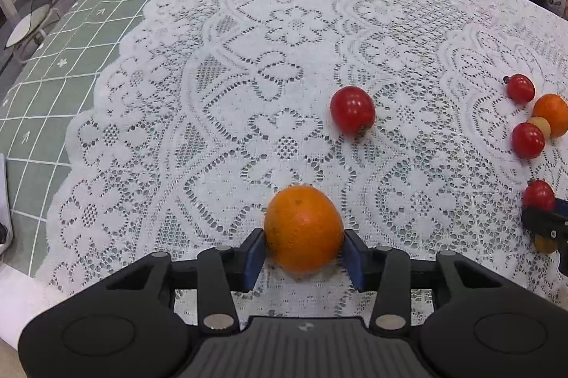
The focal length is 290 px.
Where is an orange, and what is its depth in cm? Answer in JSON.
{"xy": [302, 221], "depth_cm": 13.2}
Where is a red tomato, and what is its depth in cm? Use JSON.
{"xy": [353, 110], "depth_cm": 18.8}
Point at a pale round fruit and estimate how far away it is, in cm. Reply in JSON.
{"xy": [544, 125], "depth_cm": 19.9}
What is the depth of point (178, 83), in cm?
22.2
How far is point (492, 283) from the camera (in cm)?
7.1
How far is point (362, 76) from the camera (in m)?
0.233
